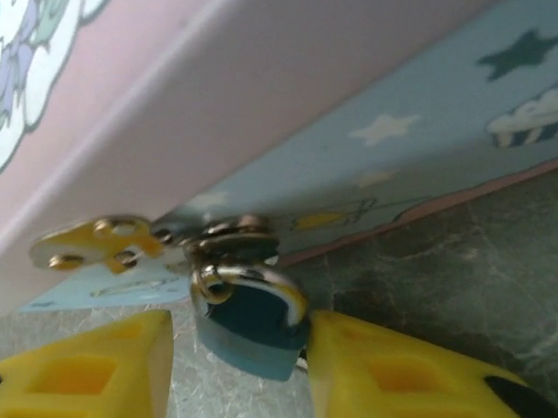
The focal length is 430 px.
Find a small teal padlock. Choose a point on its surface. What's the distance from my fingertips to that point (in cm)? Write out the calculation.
Where the fingertips would meet: pixel (242, 330), depth ≈ 9.3 cm
Small teal padlock: pixel (251, 310), depth ≈ 9.1 cm
Forward = object depth - fingertip depth = 9.1 - 9.3 = -0.2 cm
Right of the fingertips ≈ 0.2 cm
Down from the fingertips ≈ -0.5 cm
Total distance = √(forward² + right² + down²) = √((-0.2)² + 0.2² + (-0.5)²) = 0.6 cm
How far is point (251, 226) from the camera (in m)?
0.072
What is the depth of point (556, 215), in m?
0.072
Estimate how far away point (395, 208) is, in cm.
8.0
